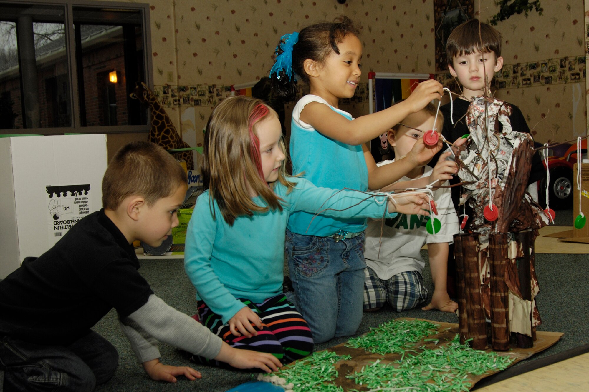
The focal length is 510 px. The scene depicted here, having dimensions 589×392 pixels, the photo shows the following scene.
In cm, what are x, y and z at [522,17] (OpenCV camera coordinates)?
(166, -130, 369)

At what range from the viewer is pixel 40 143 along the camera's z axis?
6.48ft

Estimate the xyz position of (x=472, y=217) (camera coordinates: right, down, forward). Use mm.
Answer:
(416, 50, 1187)

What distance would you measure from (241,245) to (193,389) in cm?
33

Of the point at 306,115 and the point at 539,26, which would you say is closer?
the point at 306,115

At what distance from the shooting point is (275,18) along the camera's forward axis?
197 inches

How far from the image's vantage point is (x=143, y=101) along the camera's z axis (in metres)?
3.89

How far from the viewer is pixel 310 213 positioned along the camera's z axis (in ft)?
4.33

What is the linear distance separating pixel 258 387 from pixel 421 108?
677mm

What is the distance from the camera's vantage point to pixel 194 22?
4688mm

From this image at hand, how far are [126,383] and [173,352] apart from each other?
0.57ft

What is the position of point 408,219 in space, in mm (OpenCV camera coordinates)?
(365, 76, 1617)

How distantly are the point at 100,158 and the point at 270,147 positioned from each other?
1.15 meters

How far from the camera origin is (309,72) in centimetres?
138

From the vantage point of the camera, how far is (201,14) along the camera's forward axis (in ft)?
15.5

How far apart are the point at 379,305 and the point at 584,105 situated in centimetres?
274

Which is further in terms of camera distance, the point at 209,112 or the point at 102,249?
the point at 209,112

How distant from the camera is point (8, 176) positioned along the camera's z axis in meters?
1.95

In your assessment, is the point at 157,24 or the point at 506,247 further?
the point at 157,24

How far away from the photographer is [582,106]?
11.3ft

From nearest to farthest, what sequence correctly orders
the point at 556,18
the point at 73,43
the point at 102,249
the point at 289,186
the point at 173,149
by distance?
the point at 102,249, the point at 289,186, the point at 173,149, the point at 556,18, the point at 73,43

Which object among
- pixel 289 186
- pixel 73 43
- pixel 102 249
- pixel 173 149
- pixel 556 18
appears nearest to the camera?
pixel 102 249

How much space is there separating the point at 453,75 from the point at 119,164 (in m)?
0.99
